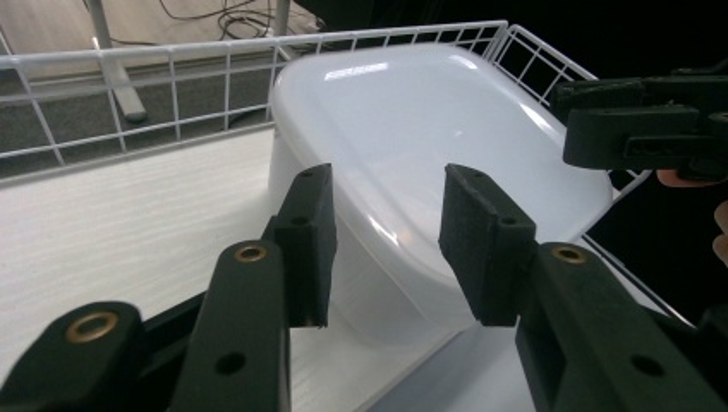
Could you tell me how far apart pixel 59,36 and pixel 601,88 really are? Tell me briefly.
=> Close to 1.886 m.
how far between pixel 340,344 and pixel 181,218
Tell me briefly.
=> approx 0.205 m
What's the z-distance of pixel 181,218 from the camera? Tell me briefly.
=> Looks like 0.379 m.
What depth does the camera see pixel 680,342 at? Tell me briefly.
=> Depth: 0.066 m.
